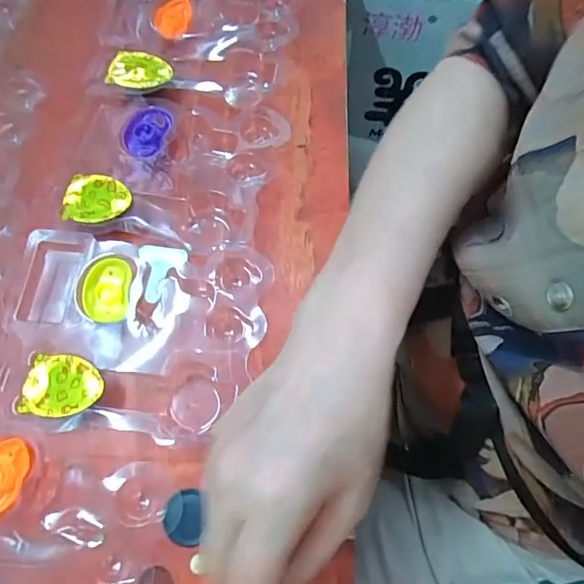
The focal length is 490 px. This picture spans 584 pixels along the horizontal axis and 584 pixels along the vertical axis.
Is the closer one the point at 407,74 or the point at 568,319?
the point at 568,319

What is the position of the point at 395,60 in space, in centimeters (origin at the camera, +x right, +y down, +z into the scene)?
(12.8, -28.5, 59.7)

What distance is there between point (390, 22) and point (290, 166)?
27.9cm

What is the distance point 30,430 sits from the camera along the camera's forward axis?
308mm

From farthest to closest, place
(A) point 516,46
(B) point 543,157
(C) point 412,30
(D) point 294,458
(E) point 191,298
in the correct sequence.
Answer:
(C) point 412,30 → (E) point 191,298 → (A) point 516,46 → (B) point 543,157 → (D) point 294,458

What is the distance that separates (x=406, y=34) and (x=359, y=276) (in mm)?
442

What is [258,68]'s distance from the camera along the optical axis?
1.383ft

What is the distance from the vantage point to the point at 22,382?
31.5 centimetres

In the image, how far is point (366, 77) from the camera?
0.620m

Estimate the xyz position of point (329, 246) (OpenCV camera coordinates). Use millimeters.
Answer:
(28, -35, 368)

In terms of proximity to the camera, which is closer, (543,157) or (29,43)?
(543,157)

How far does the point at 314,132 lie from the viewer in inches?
16.01

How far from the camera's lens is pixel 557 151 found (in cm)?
23.1

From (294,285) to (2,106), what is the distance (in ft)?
0.913

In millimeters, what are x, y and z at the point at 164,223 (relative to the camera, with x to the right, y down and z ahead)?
(-96, -51, 363)

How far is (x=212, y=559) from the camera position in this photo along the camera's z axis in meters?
0.210

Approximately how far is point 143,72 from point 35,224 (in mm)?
158

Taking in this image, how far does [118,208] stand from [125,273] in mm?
50

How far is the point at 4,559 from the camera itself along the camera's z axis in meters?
0.285

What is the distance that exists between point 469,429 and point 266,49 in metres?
0.361

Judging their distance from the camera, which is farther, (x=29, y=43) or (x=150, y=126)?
(x=29, y=43)

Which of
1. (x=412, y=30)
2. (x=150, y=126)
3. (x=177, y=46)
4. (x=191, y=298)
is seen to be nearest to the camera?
(x=191, y=298)

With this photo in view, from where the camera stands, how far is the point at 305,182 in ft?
1.254
